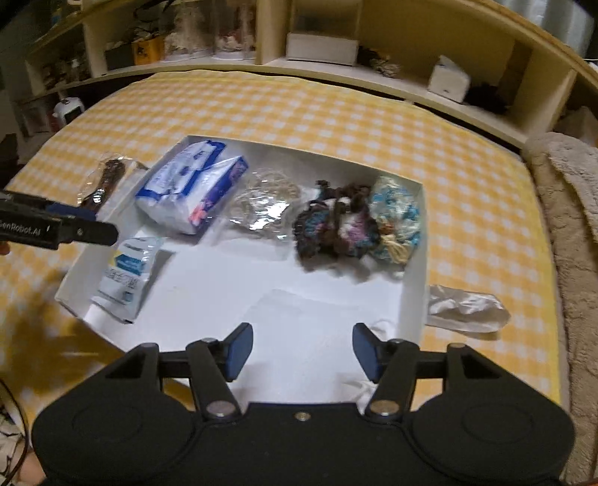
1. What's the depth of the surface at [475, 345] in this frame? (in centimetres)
Around 24.3 centimetres.
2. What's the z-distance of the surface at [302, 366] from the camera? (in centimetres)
Looks like 22.0 centimetres.
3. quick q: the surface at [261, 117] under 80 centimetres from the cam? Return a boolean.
true
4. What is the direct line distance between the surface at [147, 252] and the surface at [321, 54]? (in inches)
I get 24.6 inches.
